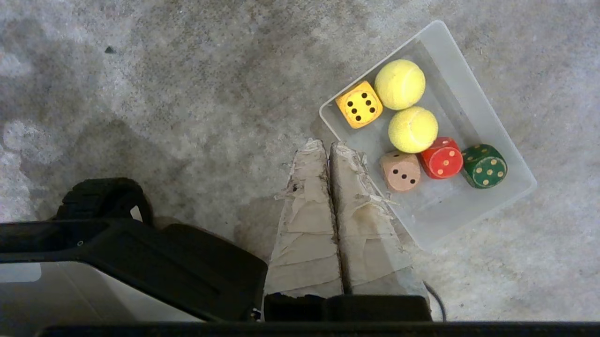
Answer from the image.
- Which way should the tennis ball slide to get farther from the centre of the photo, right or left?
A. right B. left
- A
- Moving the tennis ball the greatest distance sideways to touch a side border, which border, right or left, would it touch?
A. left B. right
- A
